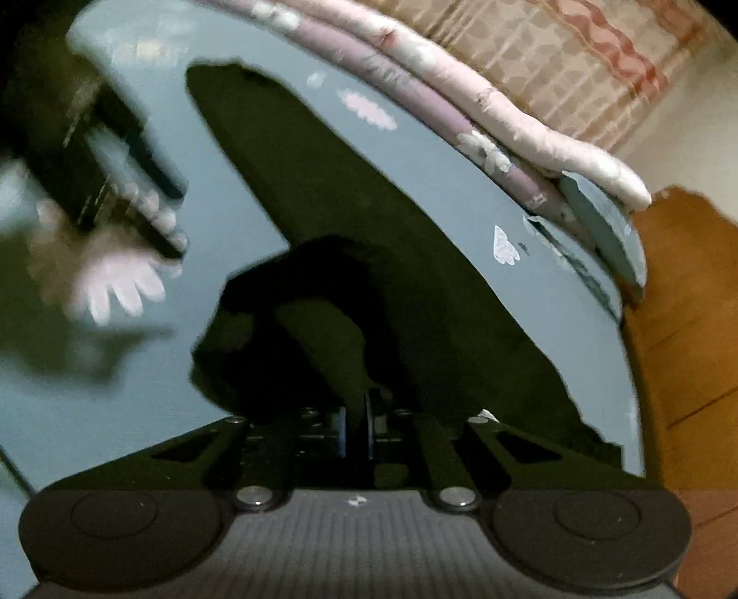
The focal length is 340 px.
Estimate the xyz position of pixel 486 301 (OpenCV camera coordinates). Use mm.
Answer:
(165, -20, 423)

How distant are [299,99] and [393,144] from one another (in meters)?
0.20

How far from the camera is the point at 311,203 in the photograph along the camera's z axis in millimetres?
351

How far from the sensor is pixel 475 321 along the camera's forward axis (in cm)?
38.5

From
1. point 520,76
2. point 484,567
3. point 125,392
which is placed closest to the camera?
point 484,567

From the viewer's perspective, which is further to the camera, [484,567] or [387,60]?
[387,60]

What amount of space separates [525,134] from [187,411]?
0.95 metres

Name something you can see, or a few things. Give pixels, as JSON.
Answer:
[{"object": "dark garment", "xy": [351, 240]}]

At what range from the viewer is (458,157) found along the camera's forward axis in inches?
31.07

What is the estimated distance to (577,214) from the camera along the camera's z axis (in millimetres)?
807

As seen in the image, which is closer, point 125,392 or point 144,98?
point 125,392

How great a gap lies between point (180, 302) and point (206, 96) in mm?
326

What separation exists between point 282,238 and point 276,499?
28.3cm

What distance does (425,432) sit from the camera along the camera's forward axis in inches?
3.30

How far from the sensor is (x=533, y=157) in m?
0.77

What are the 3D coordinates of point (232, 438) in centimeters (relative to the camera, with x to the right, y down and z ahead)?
(-3.2, 3.1, 8.0)

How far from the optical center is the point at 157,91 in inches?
13.17

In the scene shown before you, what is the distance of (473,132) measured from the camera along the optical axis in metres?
0.80
